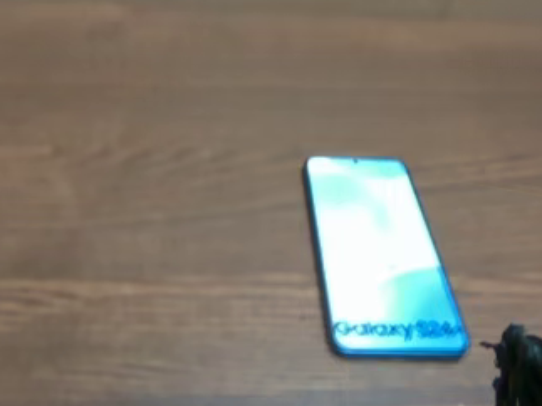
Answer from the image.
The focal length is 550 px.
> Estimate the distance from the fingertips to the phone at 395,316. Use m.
0.229
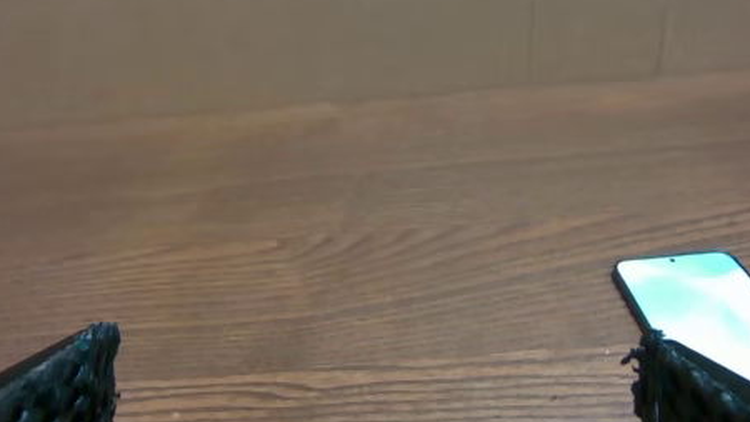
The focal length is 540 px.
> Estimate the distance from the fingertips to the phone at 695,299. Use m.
0.280
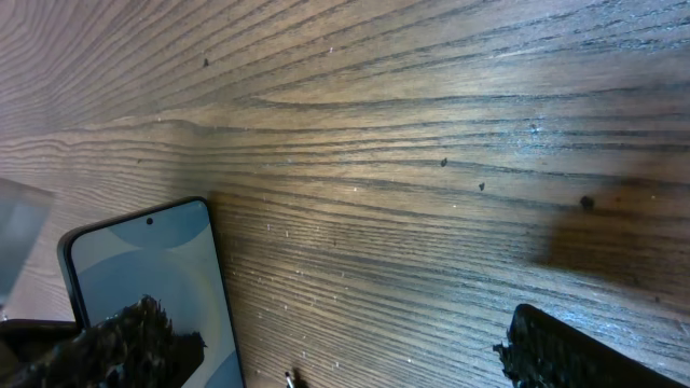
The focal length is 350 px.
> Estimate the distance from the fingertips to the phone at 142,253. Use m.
0.123
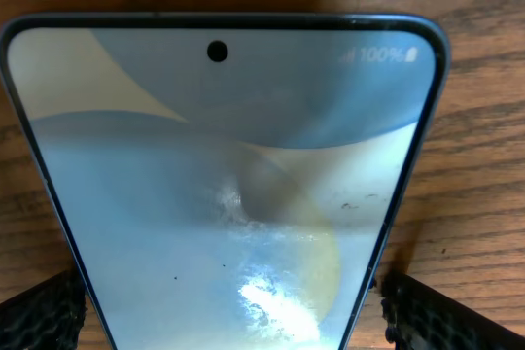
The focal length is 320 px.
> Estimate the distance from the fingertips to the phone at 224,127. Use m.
0.054
